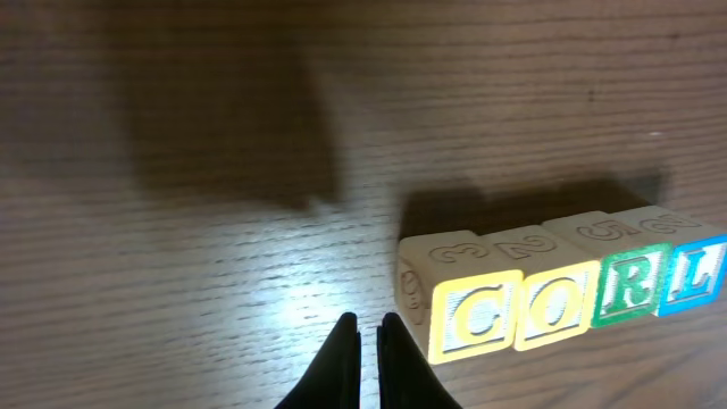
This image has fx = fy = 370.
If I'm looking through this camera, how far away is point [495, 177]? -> ~13.4 cm
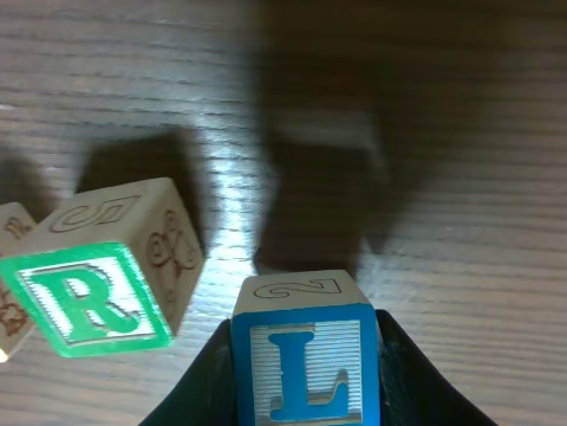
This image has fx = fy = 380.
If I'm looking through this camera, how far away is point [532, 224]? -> ~9.9 cm
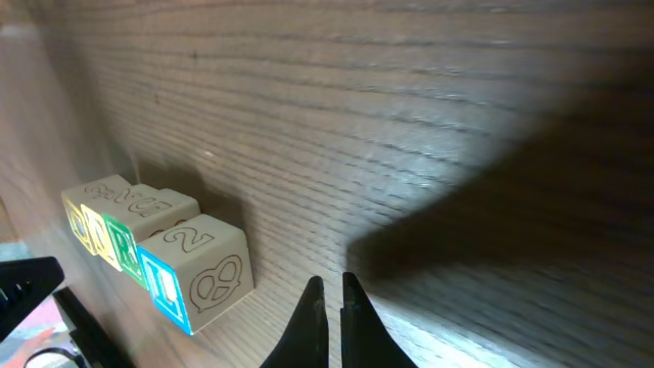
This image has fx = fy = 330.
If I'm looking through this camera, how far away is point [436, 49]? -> ~6.5 cm
